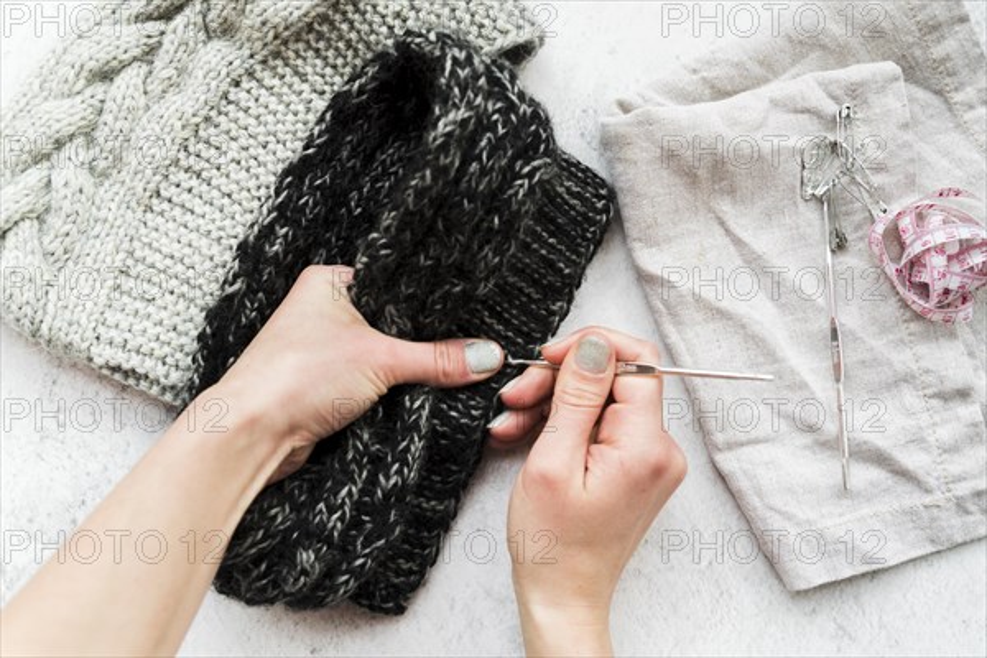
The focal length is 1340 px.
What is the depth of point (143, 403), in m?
0.610
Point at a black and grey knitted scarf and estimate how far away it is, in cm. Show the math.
Pixel: (420, 275)
Edge pixels: (316, 606), (479, 53)
Apparent size = √((479 − 316)² + (606 − 53)²) = 577 px
True size ≈ 24.4 cm
Distance from the camera = focal length × true size / apparent size = 1340 × 24.4 / 577 = 56.7 cm
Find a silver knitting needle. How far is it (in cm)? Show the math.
Pixel: (836, 352)
Edge pixels: (833, 181), (846, 487)
Apparent size = √((846 − 833)² + (487 − 181)²) = 306 px
True size ≈ 13.7 cm
Distance from the camera = focal length × true size / apparent size = 1340 × 13.7 / 306 = 60.0 cm
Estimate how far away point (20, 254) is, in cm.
57.7
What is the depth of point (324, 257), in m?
0.585
